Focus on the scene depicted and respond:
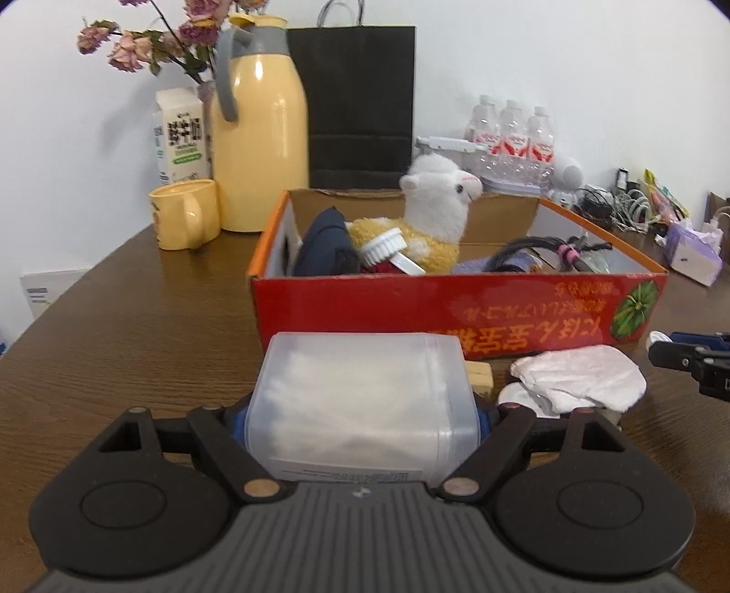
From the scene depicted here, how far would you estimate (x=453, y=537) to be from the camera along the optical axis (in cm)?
4.6

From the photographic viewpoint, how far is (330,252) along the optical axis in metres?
0.214

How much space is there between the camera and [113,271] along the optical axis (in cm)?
34.8

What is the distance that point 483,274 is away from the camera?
0.178m

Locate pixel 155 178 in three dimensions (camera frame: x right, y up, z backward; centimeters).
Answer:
(-46.5, 28.3, -62.0)

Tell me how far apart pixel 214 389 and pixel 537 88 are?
0.778 metres

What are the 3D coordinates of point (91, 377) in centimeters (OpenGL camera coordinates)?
(-20.5, -5.4, -19.1)

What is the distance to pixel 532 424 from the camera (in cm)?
8.5

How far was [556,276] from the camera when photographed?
0.185 meters

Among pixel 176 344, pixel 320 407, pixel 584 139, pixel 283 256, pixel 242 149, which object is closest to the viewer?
pixel 320 407

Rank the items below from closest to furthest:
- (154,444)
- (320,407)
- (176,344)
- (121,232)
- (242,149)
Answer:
(154,444), (320,407), (176,344), (242,149), (121,232)

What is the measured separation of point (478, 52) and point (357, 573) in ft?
2.509

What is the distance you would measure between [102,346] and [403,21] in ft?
2.315

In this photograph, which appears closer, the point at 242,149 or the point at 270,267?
the point at 270,267

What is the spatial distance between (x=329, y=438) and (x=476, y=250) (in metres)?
0.352

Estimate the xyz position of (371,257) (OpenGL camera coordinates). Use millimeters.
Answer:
(5, 36, -257)

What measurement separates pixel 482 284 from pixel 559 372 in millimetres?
78

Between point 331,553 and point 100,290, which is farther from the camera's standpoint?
point 100,290

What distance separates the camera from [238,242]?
41.2 centimetres

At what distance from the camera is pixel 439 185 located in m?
0.254

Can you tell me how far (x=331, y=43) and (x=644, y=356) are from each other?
1.975ft

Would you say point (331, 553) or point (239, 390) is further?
point (239, 390)

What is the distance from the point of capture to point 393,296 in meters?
0.177
